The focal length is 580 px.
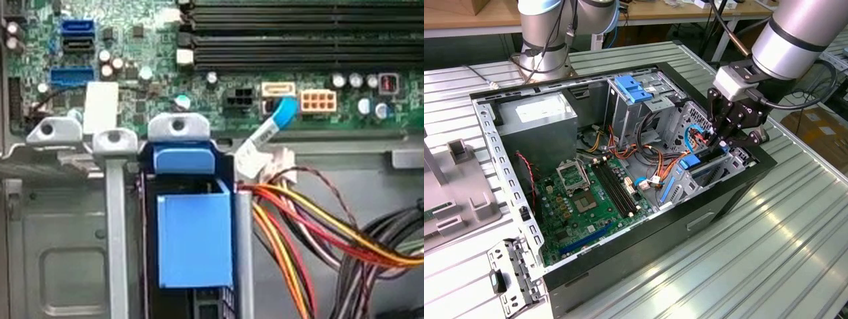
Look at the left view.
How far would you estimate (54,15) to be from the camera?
0.30 m

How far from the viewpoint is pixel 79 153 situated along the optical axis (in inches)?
7.27

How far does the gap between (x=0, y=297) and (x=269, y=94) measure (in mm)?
173

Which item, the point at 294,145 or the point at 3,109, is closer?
the point at 3,109

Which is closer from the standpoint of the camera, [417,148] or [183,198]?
[183,198]

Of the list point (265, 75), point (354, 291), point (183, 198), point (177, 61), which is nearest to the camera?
point (183, 198)

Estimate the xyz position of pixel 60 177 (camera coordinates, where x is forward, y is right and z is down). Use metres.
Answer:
(0.307, -0.081, 0.010)

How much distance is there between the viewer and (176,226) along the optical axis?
0.16 meters

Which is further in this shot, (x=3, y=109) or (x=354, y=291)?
(x=3, y=109)

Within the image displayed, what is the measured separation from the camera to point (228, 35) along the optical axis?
31.2 cm

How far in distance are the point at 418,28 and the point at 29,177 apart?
0.23 m

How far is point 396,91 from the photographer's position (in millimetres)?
318

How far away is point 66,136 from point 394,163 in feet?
0.72

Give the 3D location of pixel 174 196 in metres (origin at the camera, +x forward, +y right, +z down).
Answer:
(0.163, -0.011, 0.011)

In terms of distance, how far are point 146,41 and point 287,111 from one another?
0.09 meters

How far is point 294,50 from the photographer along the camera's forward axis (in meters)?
0.31

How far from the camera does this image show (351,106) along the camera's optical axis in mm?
320

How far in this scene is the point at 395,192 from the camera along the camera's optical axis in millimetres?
334

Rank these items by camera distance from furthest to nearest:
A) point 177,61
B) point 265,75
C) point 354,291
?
point 265,75, point 177,61, point 354,291

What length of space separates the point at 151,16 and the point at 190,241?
18.0 centimetres

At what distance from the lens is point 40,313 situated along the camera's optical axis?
306 millimetres

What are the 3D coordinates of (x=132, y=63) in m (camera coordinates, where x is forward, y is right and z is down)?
(0.306, -0.042, -0.050)

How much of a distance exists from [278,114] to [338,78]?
0.07 meters
